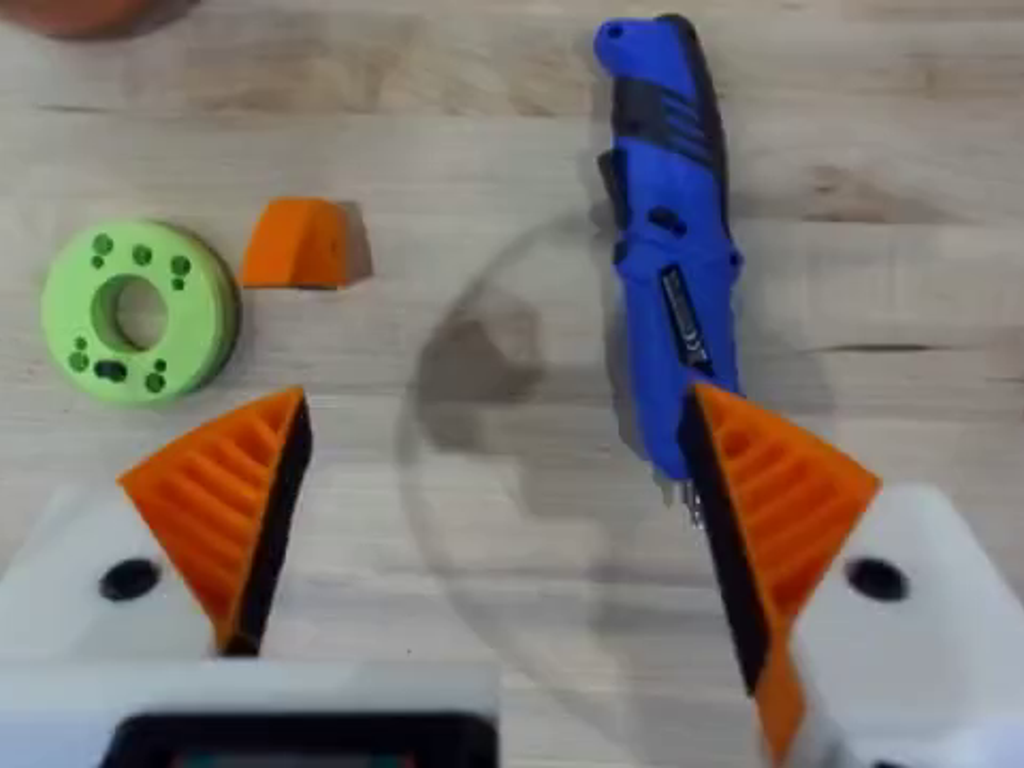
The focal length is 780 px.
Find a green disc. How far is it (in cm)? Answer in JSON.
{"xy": [120, 252], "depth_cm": 36.6}
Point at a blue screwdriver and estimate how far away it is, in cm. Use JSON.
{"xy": [666, 163], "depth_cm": 33.1}
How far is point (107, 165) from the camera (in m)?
0.384
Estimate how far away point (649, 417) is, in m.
0.343
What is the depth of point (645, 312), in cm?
33.7
